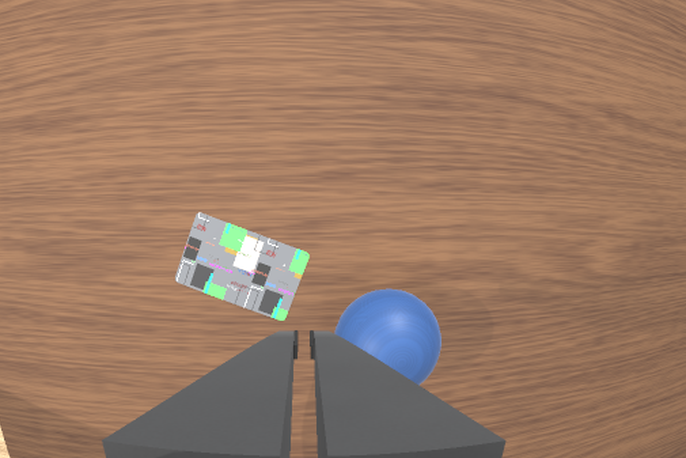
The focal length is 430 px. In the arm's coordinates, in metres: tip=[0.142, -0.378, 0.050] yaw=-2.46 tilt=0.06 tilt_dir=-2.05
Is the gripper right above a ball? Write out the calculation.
Ball: pixel (394, 332)
Where the gripper would land: (293, 270)
Offset right in the picture ≈ 0.057 m
Offset up in the picture ≈ -0.026 m
Picture right, in the arm's axes = (cos(yaw), sin(yaw)) = (cos(-2.46), sin(-2.46)) = (-0.777, -0.630)
Picture up, in the arm's axes = (-sin(yaw), cos(yaw)) = (0.630, -0.777)
Move = offset right * picture right + offset up * picture up = 0.057 * (-0.777, -0.630) + (-0.026) * (0.630, -0.777) = (-0.061, -0.016) m
Goal = tip + move = (0.142, -0.378) + (-0.061, -0.016) = (0.081, -0.394) m
Distance to move = sqrt((-0.061)^2 + (-0.016)^2) = 0.063 m
Lined up (within 0.02 m)? 0.063 >= 0.02, so no
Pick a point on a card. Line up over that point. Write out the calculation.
Card: pixel (241, 267)
Where the gripper would land: (293, 270)
Offset right in the picture ≈ -0.037 m
Offset up in the picture ≈ 0.003 m
Picture right, in the arm's axes = (cos(yaw), sin(yaw)) = (cos(-2.46), sin(-2.46)) = (-0.777, -0.630)
Picture up, in the arm's axes = (-sin(yaw), cos(yaw)) = (0.630, -0.777)
Move = offset right * picture right + offset up * picture up = -0.037 * (-0.777, -0.630) + 0.003 * (0.630, -0.777) = (0.031, 0.021) m
Goal = tip + move = (0.142, -0.378) + (0.031, 0.021) = (0.173, -0.357) m
Distance to move = sqrt(0.031^2 + 0.021^2) = 0.037 m
Already lined up (within 0.02 m)? 0.037 >= 0.02, so no
